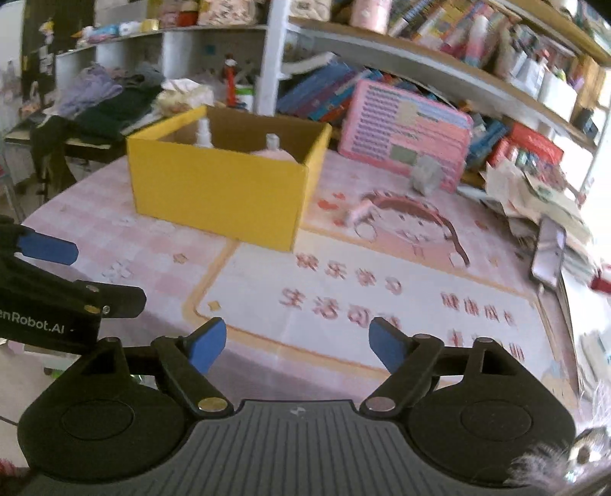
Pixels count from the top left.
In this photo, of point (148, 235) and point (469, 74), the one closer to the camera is point (148, 235).
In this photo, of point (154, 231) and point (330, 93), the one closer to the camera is point (154, 231).
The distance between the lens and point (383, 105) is 615 mm.
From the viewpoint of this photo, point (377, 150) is 647 mm away.
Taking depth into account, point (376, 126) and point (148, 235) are 566 mm apart.
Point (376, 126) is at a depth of 632 mm.
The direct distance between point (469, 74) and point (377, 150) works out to 349 mm.
